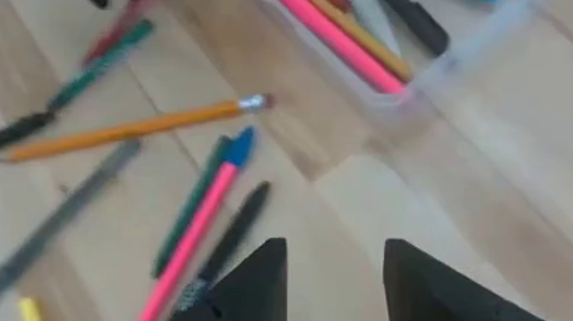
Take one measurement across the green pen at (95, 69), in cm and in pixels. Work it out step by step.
Physical size ≈ 8.9 cm
Endpoints: (48, 110), (151, 23)
Size in pixels = √((151 − 48)² + (110 − 23)²) = 135 px
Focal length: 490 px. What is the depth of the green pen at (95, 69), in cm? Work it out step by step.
Distance from the camera = focal length × physical size / size in pixels = 490 × 8.9 / 135 = 32.3 cm
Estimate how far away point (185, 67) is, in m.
0.305
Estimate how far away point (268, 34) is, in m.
0.298
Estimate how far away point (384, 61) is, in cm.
26.9
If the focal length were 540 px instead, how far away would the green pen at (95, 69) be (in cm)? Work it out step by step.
Distance from the camera = focal length × physical size / size in pixels = 540 × 8.9 / 135 = 35.6 cm
